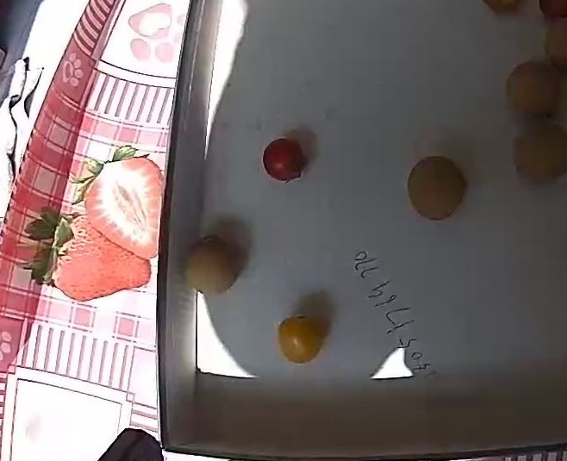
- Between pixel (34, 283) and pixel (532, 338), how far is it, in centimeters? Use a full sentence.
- Pixel (532, 338) and pixel (34, 283) sit about 25.0 centimeters from each other.
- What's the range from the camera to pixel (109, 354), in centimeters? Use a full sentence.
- In this image, the depth of pixel (109, 354) is roughly 26.9 centimeters.
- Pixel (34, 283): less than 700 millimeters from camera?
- Yes
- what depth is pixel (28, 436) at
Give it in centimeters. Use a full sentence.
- Pixel (28, 436) sits 25.3 centimeters from the camera.
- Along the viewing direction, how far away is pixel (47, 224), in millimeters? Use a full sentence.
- Pixel (47, 224) sits 274 millimeters from the camera.
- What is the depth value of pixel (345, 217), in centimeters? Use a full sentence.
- Along the camera's viewing axis, pixel (345, 217) is 24.6 centimeters out.
